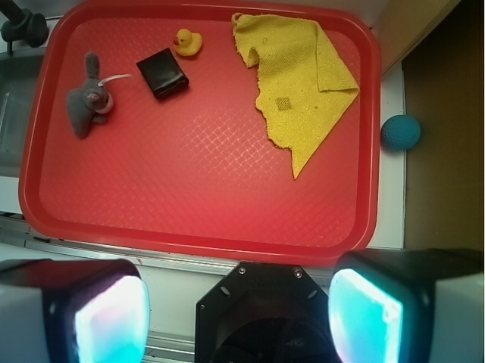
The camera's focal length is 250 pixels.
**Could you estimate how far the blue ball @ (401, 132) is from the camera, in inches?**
It's about 10.6in away.

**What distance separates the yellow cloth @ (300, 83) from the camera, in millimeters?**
Somewhere near 295mm.

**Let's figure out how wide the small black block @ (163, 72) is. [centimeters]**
About 4.2cm, judging by the image.

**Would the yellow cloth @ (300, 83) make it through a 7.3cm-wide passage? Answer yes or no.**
No

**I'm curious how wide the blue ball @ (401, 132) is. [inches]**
About 1.7in, judging by the image.

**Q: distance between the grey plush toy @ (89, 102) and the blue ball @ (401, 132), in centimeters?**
approx 34.2cm

